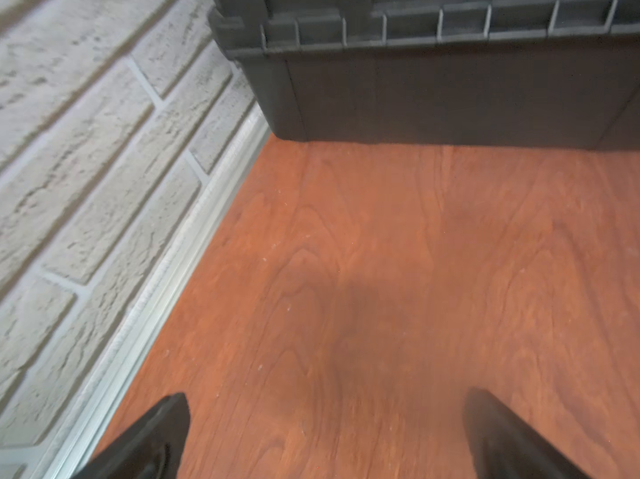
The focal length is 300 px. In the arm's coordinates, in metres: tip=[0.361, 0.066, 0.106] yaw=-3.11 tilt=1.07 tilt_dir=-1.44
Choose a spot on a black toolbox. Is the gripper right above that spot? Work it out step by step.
Black toolbox: at (525, 53)
Where the gripper would land: (360, 420)
Offset right in the image: about 0.123 m
Offset up in the image: about 0.178 m
Image right, in the arm's axes = (cos(yaw), sin(yaw)) = (cos(-3.11), sin(-3.11)) = (-1.000, -0.032)
Image up, in the arm's axes = (-sin(yaw), cos(yaw)) = (0.032, -1.000)
Move = offset right * image right + offset up * image up = 0.123 * (-1.000, -0.032) + 0.178 * (0.032, -1.000) = (-0.117, -0.182) m
Target = tip + move = (0.361, 0.066) + (-0.117, -0.182) = (0.244, -0.116) m
Distance to move = sqrt((-0.117)^2 + (-0.182)^2) = 0.216 m
Lined up (within 0.02 m)? 0.216 >= 0.02, so no
